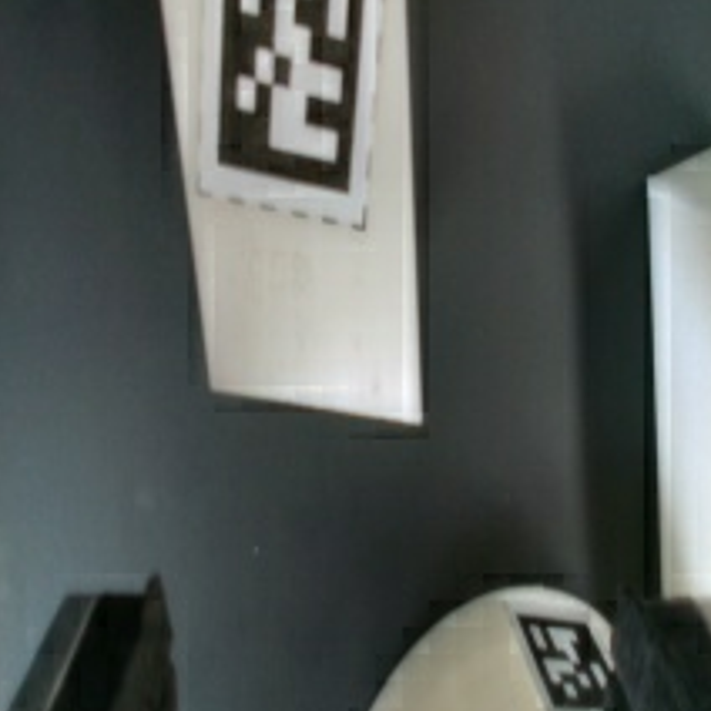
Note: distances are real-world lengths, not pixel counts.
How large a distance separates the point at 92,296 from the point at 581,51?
0.111m

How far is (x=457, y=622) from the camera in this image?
0.452 ft

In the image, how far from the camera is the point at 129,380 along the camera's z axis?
11.8cm

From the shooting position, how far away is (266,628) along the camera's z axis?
0.436 feet

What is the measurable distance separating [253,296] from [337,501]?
54 mm

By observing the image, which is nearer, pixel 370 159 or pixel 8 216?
pixel 370 159

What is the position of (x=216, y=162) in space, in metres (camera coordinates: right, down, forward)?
(-0.021, -0.016, 0.079)

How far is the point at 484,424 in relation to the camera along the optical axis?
13.1 centimetres

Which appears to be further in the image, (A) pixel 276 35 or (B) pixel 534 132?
(B) pixel 534 132

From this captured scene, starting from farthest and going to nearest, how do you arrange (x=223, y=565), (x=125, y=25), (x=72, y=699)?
(x=223, y=565) > (x=125, y=25) > (x=72, y=699)

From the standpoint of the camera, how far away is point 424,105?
116mm

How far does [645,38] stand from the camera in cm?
12.0

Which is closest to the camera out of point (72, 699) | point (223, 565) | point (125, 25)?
point (72, 699)

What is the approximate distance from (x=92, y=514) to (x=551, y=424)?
0.111 m

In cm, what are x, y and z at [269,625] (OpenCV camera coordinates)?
(-2.1, 3.8, 13.3)

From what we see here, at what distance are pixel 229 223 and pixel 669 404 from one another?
113 millimetres

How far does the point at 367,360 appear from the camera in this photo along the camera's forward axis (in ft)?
0.286

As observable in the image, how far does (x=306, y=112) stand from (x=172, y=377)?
0.187ft

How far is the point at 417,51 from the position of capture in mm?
114

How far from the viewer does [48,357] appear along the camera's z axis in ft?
0.377

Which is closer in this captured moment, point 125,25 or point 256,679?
point 125,25

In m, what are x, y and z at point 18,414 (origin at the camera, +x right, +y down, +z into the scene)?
(-0.074, 0.007, 0.116)
